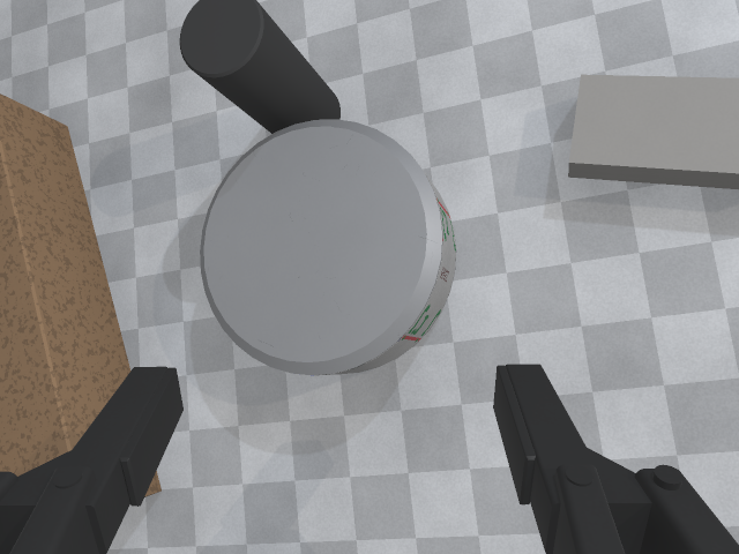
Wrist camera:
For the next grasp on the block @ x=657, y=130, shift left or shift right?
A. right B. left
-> A
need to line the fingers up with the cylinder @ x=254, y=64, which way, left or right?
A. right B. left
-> B
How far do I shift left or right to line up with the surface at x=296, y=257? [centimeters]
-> left 1.7 cm
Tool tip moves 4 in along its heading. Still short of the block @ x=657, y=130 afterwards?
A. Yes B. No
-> B
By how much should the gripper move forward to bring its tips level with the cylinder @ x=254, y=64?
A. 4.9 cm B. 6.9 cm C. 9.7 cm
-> B
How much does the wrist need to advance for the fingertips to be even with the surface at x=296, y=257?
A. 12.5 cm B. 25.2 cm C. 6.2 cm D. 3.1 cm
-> C
